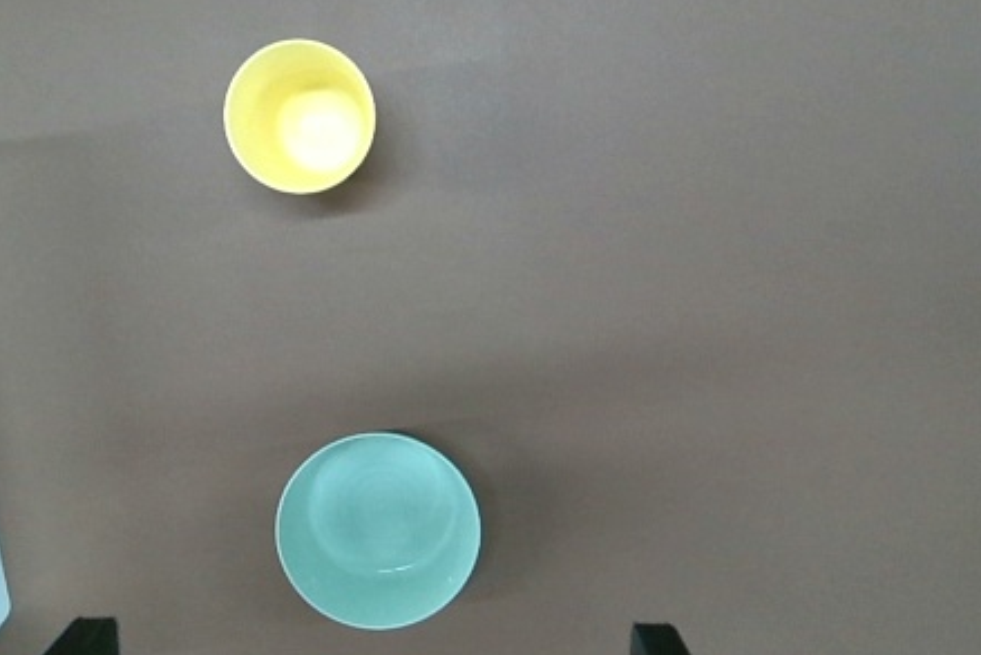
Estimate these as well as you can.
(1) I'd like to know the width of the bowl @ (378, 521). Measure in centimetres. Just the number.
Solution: 12.4
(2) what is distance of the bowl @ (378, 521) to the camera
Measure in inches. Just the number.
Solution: 21.6
